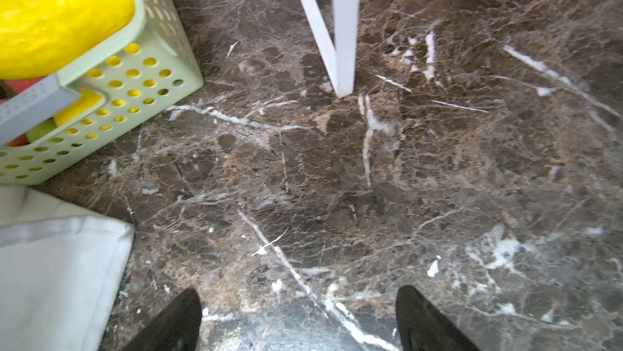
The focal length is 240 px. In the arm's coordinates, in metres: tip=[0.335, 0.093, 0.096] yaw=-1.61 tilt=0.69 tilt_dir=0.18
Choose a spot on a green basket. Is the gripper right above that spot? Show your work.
Green basket: at (139, 69)
Spot straight below the gripper: (317, 261)
Offset right in the picture ≈ -0.117 m
Offset up in the picture ≈ 0.128 m
Picture right, in the arm's axes = (cos(yaw), sin(yaw)) = (cos(-1.61), sin(-1.61)) = (-0.039, -0.999)
Picture up, in the arm's axes = (-sin(yaw), cos(yaw)) = (0.999, -0.039)
Move = offset right × picture right + offset up × picture up = -0.117 × (-0.039, -0.999) + 0.128 × (0.999, -0.039) = (0.132, 0.112) m
New position = tip + move = (0.335, 0.093) + (0.132, 0.112) = (0.467, 0.205) m
Length of the move = √(0.132² + 0.112²) = 0.173 m
Lined up (within 0.02 m)? 0.173 ≥ 0.02, so no
